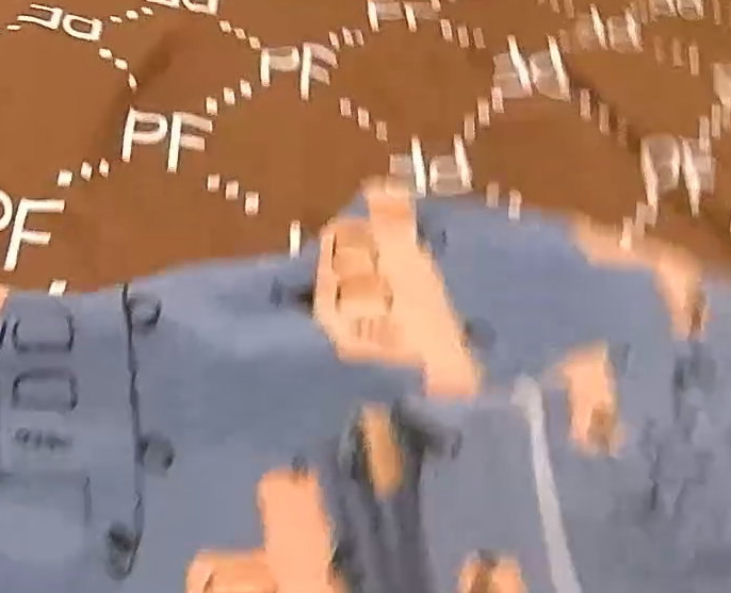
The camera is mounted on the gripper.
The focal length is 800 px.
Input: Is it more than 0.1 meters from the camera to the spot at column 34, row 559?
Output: yep
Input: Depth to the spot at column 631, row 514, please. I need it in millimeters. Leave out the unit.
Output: 192
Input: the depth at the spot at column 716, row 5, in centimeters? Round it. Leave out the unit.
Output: 38
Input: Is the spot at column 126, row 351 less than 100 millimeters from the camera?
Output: nope
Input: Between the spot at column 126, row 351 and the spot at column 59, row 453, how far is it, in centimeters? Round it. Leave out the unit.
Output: 3
